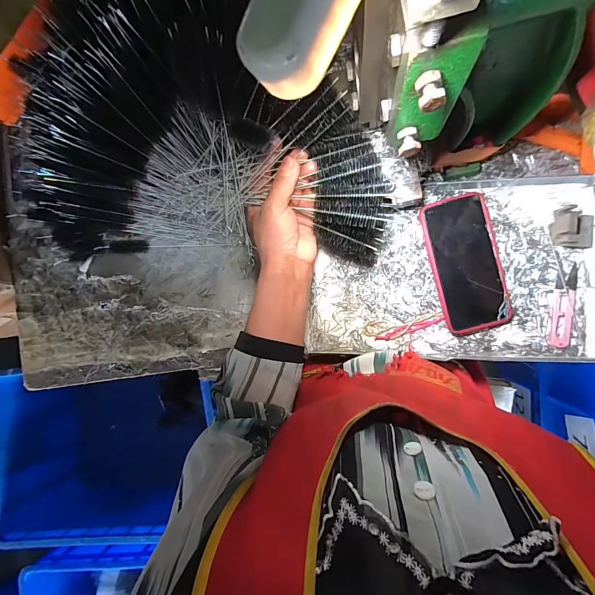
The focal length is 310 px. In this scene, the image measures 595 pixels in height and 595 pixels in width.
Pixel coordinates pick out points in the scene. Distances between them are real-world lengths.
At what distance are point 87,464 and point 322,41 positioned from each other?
3.951ft

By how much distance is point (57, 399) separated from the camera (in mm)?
891

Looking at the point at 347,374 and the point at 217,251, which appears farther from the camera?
the point at 217,251

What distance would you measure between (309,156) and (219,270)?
21.2cm

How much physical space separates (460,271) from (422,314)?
68 mm

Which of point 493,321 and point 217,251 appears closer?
point 493,321

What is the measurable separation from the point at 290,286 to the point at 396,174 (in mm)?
174

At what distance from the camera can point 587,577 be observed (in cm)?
14.8

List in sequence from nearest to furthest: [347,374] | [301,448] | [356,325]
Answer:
1. [301,448]
2. [347,374]
3. [356,325]

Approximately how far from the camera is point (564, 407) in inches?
27.80

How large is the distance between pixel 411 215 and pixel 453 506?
30.8 cm

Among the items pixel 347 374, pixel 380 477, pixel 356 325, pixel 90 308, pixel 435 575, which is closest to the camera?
pixel 435 575

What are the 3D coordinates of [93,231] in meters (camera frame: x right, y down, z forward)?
(-0.295, -0.095, 0.455)

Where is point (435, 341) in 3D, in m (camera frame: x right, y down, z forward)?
(0.178, 0.057, 0.404)

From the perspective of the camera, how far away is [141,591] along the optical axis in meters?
0.20

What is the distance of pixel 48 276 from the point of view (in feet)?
1.64

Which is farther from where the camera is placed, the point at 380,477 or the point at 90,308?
the point at 90,308

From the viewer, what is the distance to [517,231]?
15.28 inches

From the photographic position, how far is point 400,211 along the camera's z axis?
15.37 inches

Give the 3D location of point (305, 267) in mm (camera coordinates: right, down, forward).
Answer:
(9, -31, 326)

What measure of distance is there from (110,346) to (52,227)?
0.19 metres

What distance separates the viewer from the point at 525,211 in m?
0.39

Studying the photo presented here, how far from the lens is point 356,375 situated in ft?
1.18
